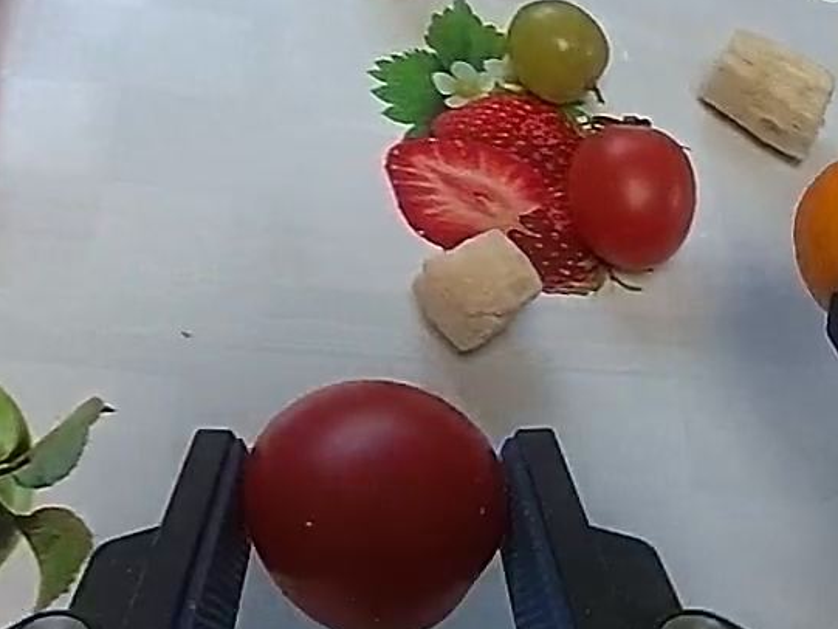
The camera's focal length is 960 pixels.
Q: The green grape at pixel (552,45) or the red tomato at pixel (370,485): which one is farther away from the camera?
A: the green grape
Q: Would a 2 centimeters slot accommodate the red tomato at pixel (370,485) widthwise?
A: no
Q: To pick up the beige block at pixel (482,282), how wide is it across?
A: 2.4 centimeters
